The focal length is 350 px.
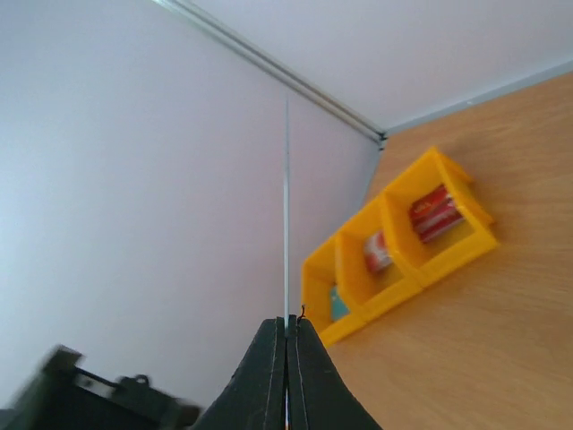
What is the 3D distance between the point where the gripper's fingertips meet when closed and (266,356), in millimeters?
25

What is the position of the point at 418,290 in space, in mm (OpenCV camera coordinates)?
(195, 113, 507)

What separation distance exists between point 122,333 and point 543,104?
79.5 centimetres

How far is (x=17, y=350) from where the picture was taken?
60.5 centimetres

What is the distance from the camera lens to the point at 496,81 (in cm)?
57.7

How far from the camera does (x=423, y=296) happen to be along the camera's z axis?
526 millimetres

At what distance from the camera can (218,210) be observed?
74.5 cm

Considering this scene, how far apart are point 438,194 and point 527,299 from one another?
0.20 meters

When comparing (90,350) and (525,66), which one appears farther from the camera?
(90,350)

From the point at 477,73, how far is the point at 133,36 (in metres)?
0.64

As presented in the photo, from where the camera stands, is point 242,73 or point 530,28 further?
point 242,73

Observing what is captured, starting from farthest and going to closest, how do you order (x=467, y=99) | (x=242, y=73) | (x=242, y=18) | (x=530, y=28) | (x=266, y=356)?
(x=242, y=73), (x=242, y=18), (x=467, y=99), (x=530, y=28), (x=266, y=356)

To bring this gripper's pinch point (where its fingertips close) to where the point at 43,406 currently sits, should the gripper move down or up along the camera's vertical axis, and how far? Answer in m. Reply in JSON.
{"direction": "down", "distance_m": 0.095}

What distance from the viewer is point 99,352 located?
65.3cm

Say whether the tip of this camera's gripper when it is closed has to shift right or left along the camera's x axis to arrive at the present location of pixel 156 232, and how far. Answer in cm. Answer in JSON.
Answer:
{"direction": "left", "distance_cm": 25.3}

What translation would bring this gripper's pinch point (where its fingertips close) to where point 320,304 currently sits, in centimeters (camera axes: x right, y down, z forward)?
(7.0, 14.6, 59.6)

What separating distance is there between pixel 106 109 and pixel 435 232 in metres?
0.63

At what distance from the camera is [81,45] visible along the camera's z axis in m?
0.66

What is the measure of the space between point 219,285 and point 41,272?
0.32 meters

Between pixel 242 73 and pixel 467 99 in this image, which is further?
pixel 242 73

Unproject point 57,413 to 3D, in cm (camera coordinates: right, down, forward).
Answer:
(-16.2, 14.4, 25.0)

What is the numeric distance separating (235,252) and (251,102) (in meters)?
0.33

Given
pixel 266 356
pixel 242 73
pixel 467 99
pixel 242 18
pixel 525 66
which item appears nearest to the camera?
pixel 266 356

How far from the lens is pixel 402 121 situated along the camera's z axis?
0.80 meters

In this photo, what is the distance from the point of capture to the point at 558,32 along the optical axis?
0.46m

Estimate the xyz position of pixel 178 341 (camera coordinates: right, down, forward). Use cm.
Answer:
(-21.2, 26.1, 70.7)

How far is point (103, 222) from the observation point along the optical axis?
0.66 m
